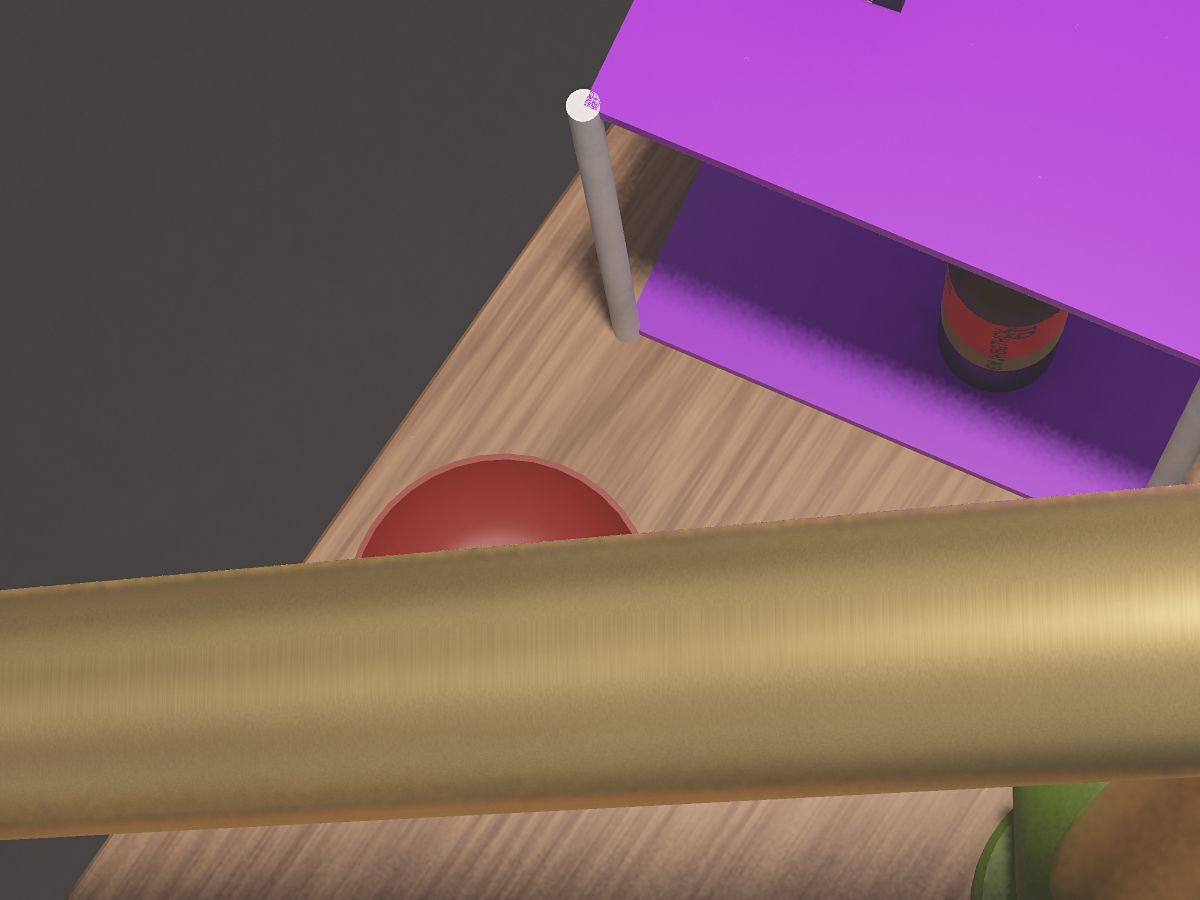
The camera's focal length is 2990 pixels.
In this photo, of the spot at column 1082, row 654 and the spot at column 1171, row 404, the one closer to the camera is the spot at column 1082, row 654.
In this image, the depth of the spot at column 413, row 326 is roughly 2.4 meters.
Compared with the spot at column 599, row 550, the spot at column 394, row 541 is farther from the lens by 0.7 meters.
